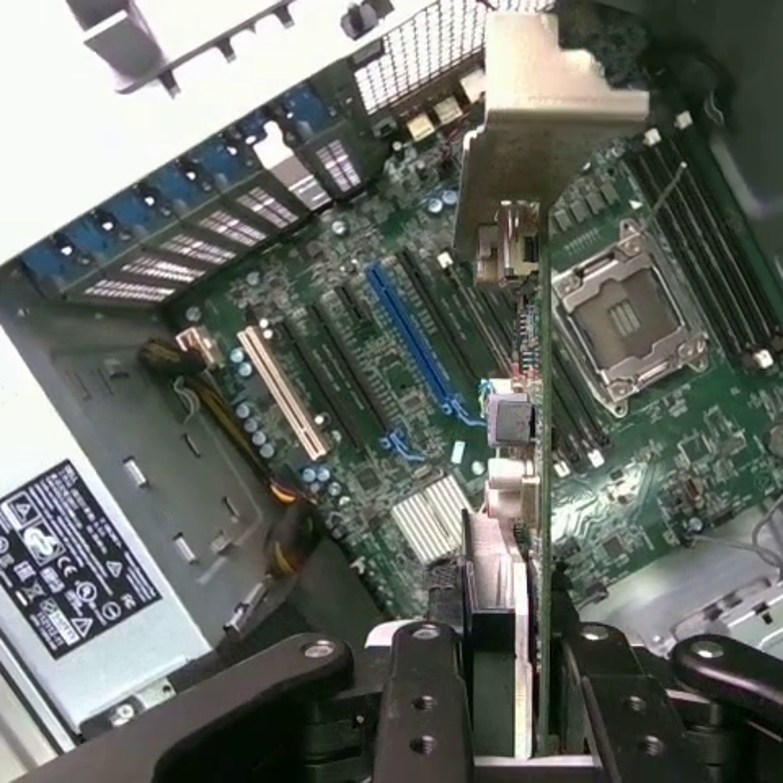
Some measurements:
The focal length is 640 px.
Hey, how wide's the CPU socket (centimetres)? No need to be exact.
approximately 8 centimeters
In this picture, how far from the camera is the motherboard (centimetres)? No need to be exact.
approximately 38 centimeters
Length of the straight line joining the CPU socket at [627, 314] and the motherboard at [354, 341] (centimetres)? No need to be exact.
approximately 16 centimeters
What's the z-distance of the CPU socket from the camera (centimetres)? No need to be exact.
approximately 38 centimeters
